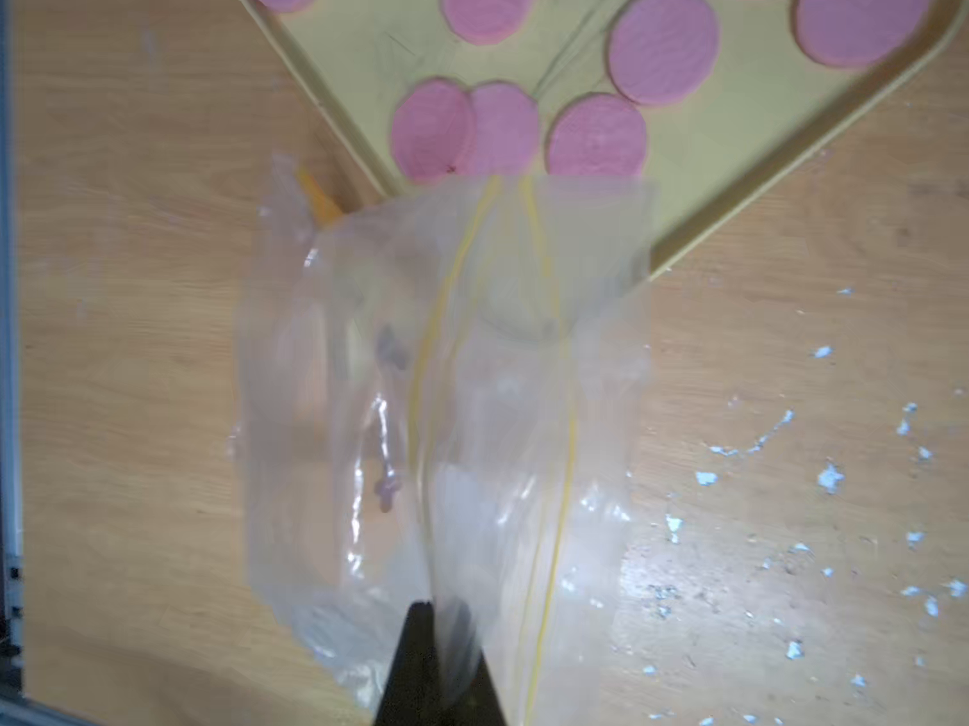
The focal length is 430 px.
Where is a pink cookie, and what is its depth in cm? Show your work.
Location: (665, 34)
Endpoints: (609, 47), (720, 47)
Apparent span = 720 - 609 = 111 px
True span ≈ 4.4 cm
Distance from the camera = focal length * true span / apparent span = 430 * 4.4 / 111 = 17.0 cm
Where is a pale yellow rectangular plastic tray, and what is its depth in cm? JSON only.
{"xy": [366, 42], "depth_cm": 20.4}
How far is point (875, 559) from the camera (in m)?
0.188
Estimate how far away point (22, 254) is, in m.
0.258
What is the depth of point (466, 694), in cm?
6.8
